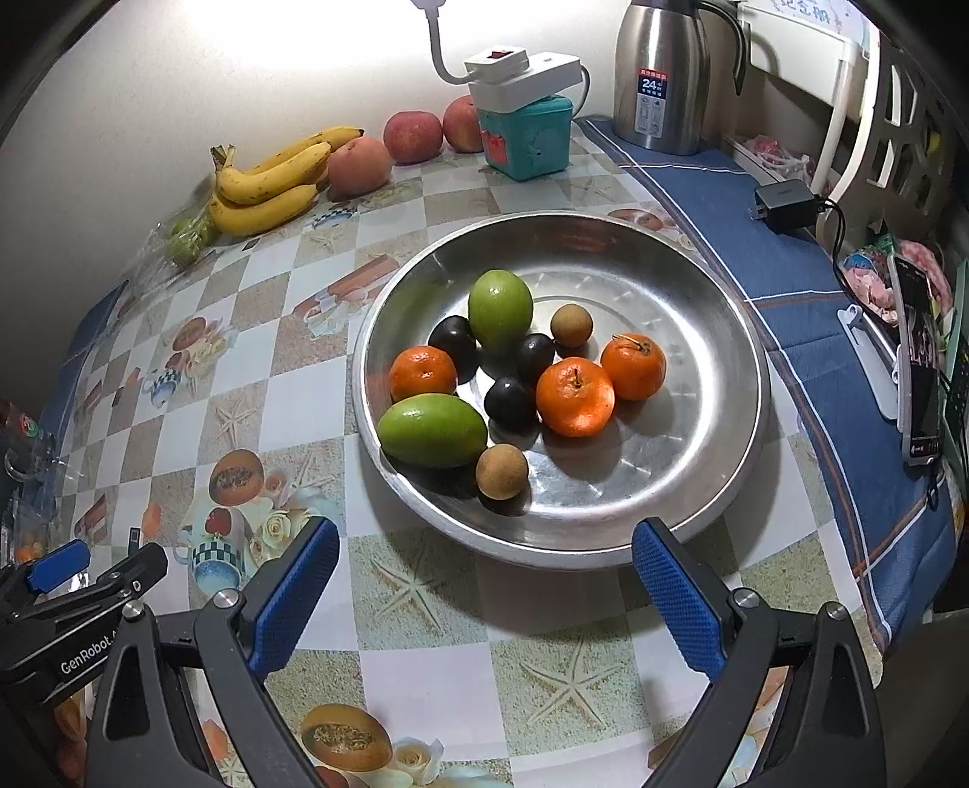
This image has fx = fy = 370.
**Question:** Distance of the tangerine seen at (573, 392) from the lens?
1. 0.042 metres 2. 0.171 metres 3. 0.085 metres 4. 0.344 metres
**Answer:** 2

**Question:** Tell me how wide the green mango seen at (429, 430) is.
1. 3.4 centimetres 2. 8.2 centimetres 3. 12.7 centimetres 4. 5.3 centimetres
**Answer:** 1

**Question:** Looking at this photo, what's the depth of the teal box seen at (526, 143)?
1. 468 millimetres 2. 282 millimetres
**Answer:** 2

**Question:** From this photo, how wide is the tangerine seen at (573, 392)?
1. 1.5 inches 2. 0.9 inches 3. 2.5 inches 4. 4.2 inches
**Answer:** 1

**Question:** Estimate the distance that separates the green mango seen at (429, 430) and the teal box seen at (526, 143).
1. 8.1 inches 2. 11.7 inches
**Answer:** 2

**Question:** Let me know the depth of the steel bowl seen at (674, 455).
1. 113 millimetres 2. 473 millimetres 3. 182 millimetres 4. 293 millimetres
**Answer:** 3

